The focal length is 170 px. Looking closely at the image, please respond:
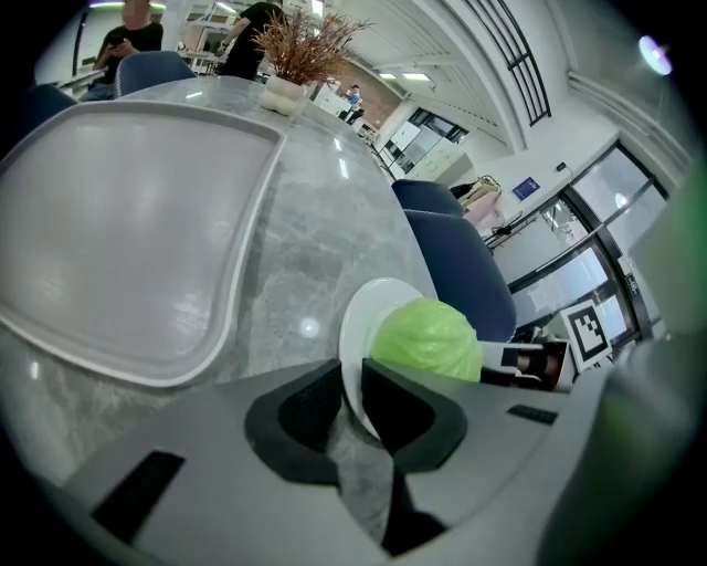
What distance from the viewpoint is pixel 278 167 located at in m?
0.176

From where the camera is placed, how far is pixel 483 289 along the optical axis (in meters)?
0.251

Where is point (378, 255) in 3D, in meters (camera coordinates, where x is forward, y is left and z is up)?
(0.205, -0.031, 0.034)

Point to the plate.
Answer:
[363, 322]

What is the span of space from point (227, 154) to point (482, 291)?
40.5cm

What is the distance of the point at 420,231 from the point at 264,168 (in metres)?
0.335

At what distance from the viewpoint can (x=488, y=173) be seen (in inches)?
95.25

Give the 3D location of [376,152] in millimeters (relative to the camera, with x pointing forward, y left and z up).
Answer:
(5087, -818, 4724)

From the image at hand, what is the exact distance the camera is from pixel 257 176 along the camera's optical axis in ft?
0.439

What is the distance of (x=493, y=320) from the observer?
222mm

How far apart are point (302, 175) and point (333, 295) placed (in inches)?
6.82

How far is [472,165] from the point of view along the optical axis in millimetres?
2682

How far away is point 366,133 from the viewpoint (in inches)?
204.63

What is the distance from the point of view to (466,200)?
2.353m

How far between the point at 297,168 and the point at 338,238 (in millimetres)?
128

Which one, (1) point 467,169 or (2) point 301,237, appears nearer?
(2) point 301,237

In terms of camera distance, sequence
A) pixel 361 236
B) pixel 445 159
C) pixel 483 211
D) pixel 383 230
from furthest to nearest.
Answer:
pixel 445 159 > pixel 483 211 > pixel 383 230 > pixel 361 236

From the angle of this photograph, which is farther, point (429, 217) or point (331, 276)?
point (429, 217)
